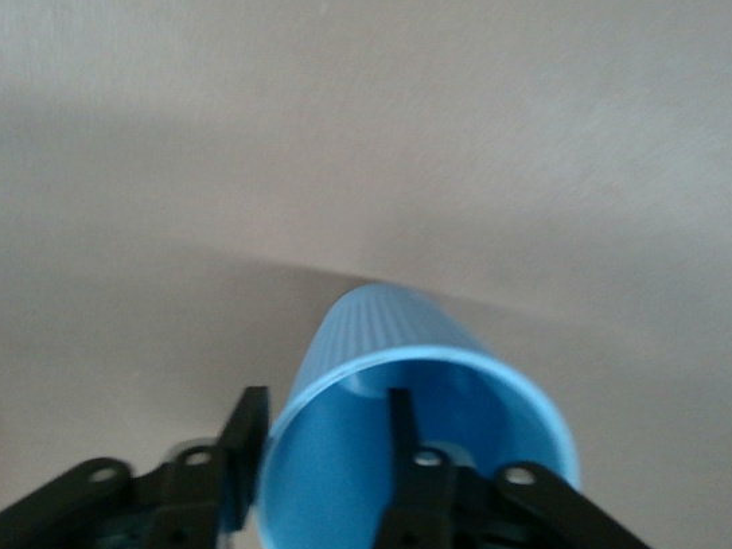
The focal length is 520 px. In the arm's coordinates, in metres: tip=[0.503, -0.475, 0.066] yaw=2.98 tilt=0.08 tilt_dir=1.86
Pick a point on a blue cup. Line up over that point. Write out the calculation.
Blue cup: pixel (324, 481)
Going straight down, the gripper lands at: (327, 393)
Error right in the picture ≈ -0.001 m
Error up in the picture ≈ -0.012 m
Picture right, in the arm's axes = (cos(yaw), sin(yaw)) = (cos(2.98), sin(2.98)) = (-0.987, 0.161)
Picture up, in the arm's axes = (-sin(yaw), cos(yaw)) = (-0.161, -0.987)
Move = error right × picture right + error up × picture up = -0.001 × (-0.987, 0.161) + (-0.012) × (-0.161, -0.987) = (0.003, 0.012) m
New position = tip + move = (0.503, -0.475) + (0.003, 0.012) = (0.506, -0.463) m
Distance to move = √(0.003² + 0.012²) = 0.012 m
Lined up before moving (within 0.02 m)? 0.012 < 0.02, so yes
